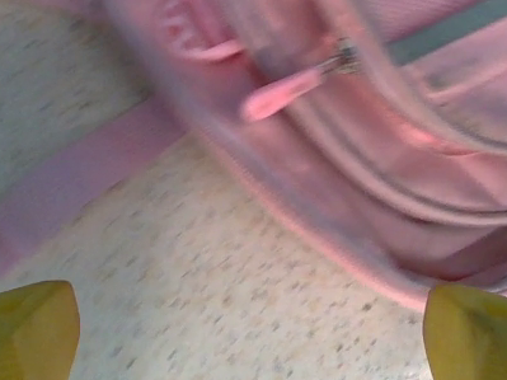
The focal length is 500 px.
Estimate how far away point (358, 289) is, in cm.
23.6
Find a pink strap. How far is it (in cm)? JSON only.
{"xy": [48, 198], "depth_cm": 21.4}
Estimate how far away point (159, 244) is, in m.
0.221
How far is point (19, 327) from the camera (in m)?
0.072
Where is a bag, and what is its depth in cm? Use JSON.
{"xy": [390, 15], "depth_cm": 17.9}
